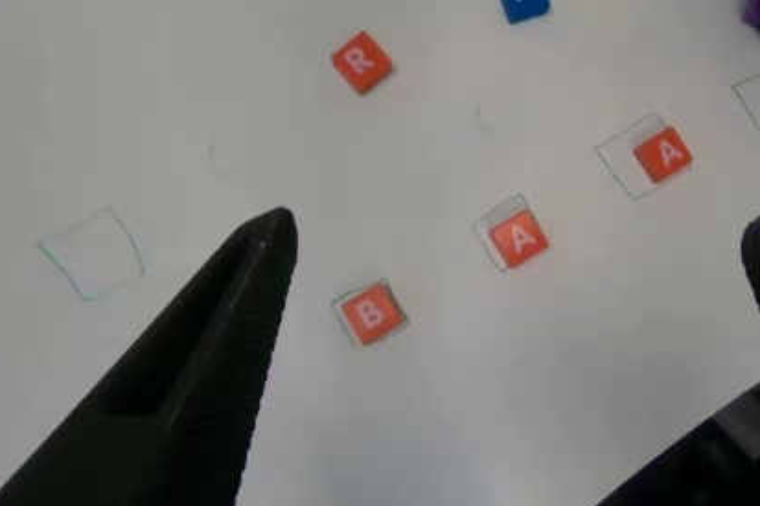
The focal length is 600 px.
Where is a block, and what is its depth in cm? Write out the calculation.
Location: (363, 63)
Edge pixels: (346, 45), (378, 80)
Span in the image = √((378 − 346)² + (80 − 45)²) = 47 px
True span ≈ 3.2 cm
Distance = focal length × true span ÷ span in the image = 600 × 3.2 ÷ 47 = 40.9 cm
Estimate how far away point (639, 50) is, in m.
0.448
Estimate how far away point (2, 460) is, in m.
0.364
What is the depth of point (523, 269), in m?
0.417
